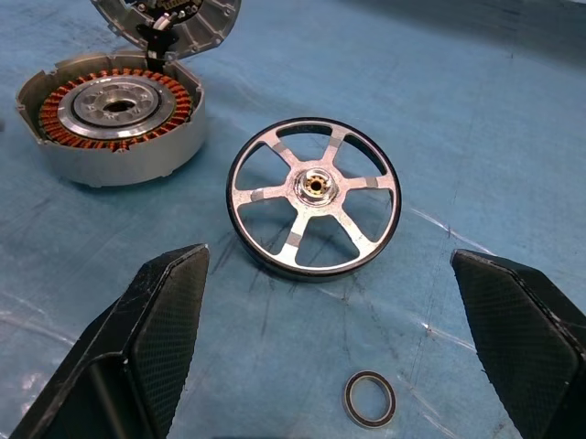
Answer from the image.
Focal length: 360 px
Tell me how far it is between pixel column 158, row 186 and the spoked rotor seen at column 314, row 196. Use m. Roughly 0.092 meters.
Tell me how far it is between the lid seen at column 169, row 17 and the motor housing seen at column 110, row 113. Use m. Roughly 0.065 meters.
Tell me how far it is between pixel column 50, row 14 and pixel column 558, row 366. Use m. Roughly 0.411 meters.
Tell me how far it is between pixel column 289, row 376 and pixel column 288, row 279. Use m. Roughly 0.044 meters.
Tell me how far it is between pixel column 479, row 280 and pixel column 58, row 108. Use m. Roughly 0.210 meters.
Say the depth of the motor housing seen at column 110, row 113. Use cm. About 19.0 centimeters.
